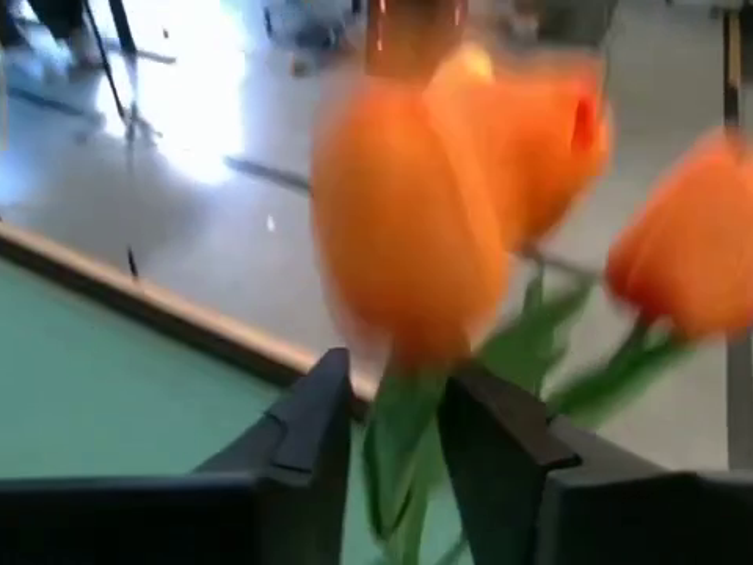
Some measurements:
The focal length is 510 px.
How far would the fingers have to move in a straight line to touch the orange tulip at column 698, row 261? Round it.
7 cm
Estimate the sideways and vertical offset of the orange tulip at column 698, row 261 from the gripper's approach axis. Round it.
right 7 cm and up 2 cm
